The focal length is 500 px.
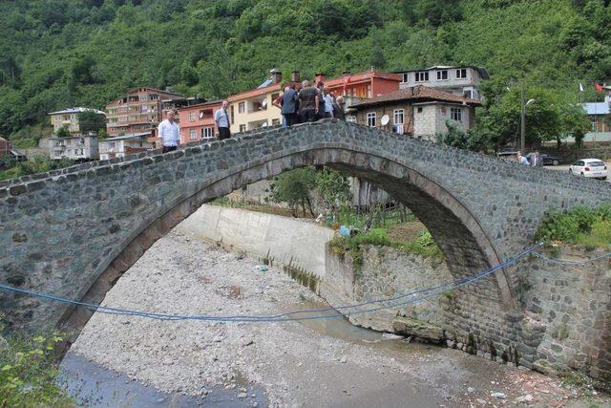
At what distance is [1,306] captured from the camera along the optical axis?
6586mm

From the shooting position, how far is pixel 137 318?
16.3 metres

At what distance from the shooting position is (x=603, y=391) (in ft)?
34.4

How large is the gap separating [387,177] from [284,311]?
767 centimetres

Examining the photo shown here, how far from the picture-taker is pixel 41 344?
6.67 metres

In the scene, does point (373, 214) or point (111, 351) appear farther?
point (373, 214)

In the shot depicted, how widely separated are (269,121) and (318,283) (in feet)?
57.0

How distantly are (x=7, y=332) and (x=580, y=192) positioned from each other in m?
14.1

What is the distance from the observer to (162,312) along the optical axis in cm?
1734

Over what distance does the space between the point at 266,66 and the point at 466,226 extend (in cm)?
4836

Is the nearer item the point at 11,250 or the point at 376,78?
the point at 11,250

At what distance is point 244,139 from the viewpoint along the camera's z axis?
8867 mm

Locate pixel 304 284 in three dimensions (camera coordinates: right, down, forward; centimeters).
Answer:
(-6, 316, 1977)

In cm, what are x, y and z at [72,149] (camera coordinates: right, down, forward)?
(-2553, -595, 5494)

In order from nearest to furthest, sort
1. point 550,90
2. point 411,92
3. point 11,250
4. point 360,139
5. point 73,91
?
point 11,250
point 360,139
point 411,92
point 550,90
point 73,91

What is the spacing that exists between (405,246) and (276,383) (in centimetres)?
568

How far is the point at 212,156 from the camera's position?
852 centimetres

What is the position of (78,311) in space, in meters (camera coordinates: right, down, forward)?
(-3.27, 1.54, 7.25)

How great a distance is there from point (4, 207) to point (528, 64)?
4689 cm

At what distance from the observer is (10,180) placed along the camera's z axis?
960 centimetres

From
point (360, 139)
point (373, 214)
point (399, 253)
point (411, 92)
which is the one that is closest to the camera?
point (360, 139)

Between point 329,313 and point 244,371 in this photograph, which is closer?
point 244,371

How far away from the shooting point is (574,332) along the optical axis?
37.4 feet
